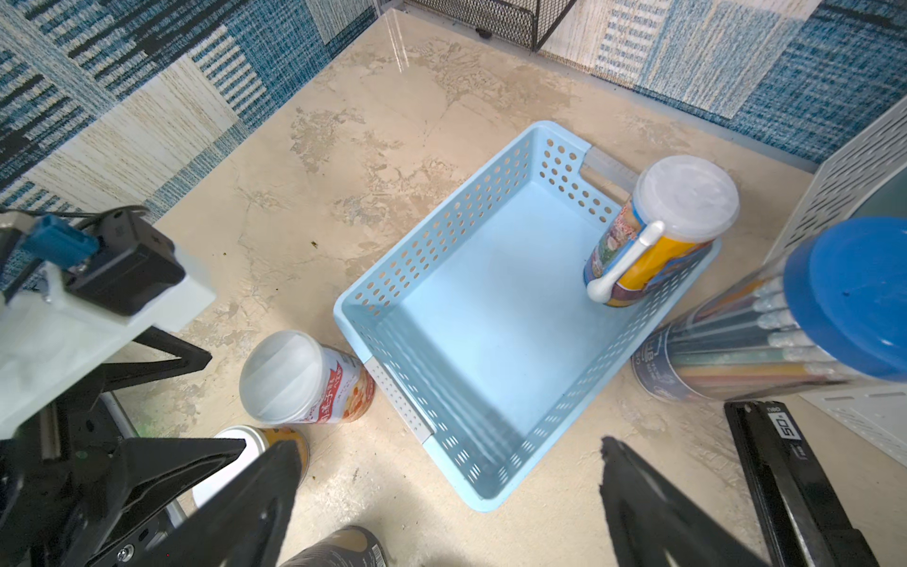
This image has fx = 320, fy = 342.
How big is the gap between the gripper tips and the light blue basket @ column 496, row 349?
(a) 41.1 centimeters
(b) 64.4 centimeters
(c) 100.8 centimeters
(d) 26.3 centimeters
(d)
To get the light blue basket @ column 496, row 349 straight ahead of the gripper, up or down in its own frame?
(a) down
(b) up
(a)
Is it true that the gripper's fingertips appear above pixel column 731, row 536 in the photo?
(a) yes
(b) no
(a)
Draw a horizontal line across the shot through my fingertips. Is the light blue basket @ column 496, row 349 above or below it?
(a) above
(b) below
(a)
